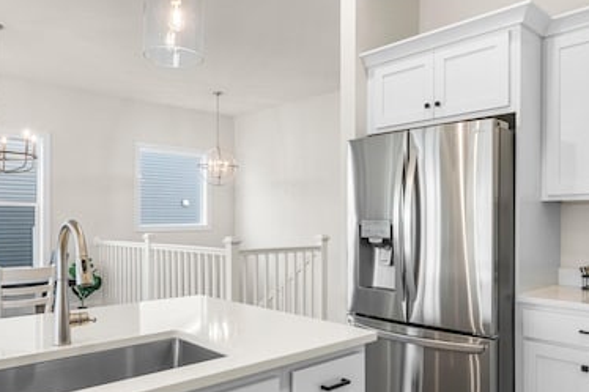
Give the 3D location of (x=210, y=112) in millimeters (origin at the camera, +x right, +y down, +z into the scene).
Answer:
(-1270, -1229, 7701)

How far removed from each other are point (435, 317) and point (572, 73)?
4.77 ft

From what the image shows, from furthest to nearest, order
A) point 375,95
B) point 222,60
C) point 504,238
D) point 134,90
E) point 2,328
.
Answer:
point 134,90, point 222,60, point 375,95, point 504,238, point 2,328

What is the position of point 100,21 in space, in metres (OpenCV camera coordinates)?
(-1.62, -1.43, 4.31)

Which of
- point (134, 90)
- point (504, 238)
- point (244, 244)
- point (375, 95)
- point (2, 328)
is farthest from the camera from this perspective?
point (244, 244)

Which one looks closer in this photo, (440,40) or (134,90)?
(440,40)

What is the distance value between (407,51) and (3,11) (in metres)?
3.17

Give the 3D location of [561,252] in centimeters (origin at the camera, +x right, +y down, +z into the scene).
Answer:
(154, 34, 294)

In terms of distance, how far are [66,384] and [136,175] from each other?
561 centimetres

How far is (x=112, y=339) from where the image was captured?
1.49 metres

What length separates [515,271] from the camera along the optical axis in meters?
2.57

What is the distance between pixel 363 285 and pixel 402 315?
1.05 feet

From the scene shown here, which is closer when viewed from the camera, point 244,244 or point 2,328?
point 2,328

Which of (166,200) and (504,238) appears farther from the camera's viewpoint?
(166,200)

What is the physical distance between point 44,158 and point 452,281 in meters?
5.14

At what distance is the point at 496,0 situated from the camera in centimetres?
332

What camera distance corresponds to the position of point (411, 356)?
2687 millimetres

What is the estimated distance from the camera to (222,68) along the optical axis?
5.61 m

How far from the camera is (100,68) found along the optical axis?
5.52 metres

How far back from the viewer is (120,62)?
5.32 meters

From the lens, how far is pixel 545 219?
9.29ft

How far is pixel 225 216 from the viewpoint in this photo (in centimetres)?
785

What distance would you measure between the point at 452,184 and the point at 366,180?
1.82 ft
